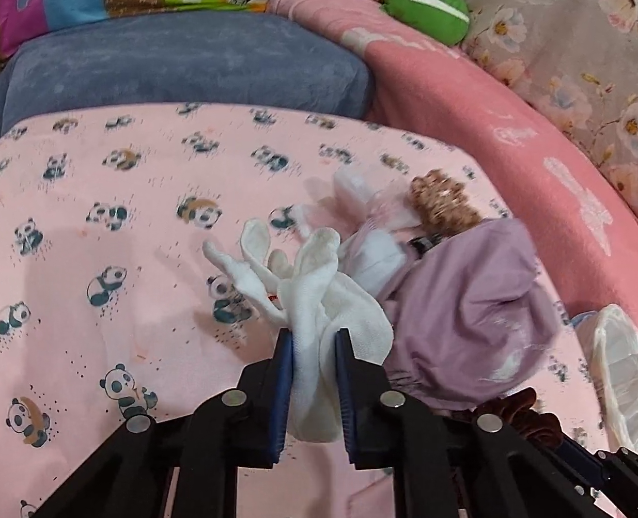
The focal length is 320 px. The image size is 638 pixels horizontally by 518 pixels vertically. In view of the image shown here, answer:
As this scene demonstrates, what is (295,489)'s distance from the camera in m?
0.143

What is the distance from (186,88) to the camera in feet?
1.218

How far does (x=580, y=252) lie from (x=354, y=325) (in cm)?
49.4

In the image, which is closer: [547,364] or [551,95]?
[547,364]

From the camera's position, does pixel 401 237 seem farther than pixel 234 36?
No

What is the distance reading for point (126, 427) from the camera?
2.39 inches

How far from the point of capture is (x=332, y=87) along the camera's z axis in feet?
1.854

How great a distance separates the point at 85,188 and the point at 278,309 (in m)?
0.211

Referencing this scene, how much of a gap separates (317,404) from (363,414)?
40mm

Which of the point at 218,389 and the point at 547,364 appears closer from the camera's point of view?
the point at 218,389

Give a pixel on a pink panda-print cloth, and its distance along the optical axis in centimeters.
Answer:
(67,239), 17.9 centimeters

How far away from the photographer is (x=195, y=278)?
197 millimetres

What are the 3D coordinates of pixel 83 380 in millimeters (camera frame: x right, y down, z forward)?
(-136, 71, 137)

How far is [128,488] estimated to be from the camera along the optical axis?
4.2cm

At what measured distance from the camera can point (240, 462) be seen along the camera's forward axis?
0.065m

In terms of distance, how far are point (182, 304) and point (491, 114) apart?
0.599m

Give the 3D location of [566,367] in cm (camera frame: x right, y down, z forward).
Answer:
(27.5, 12.1, 25.8)

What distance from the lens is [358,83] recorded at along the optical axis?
0.602 meters
